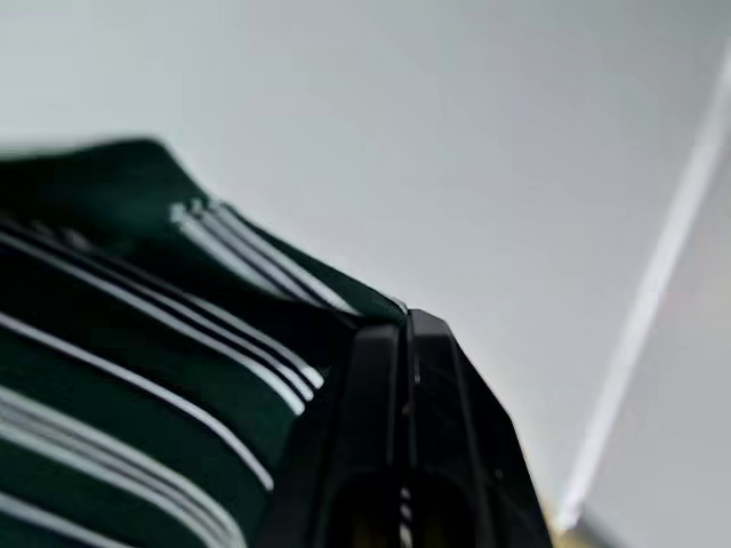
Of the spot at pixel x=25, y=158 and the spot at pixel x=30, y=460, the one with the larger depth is the spot at pixel x=30, y=460.
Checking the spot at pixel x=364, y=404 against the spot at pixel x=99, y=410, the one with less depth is the spot at pixel x=364, y=404.
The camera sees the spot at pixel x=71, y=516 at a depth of 157 mm.
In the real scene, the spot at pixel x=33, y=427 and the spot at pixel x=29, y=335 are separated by 42 mm, point to point.
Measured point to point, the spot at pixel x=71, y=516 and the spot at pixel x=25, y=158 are 155 mm apart.
